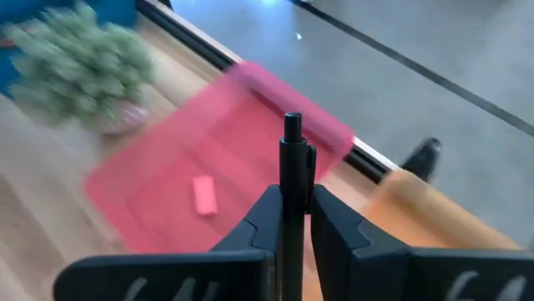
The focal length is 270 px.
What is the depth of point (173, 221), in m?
0.33
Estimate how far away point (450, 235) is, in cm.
31.9
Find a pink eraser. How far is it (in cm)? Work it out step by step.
Pixel: (203, 182)
Edge pixels: (202, 175), (207, 215)
Size in the image = sqrt((207 - 202)**2 + (215 - 175)**2) = 40 px
Real size ~ 5.3 cm
Depth = focal length * real size / size in the image = 270 * 5.3 / 40 = 35.8 cm
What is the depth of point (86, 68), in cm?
29.3
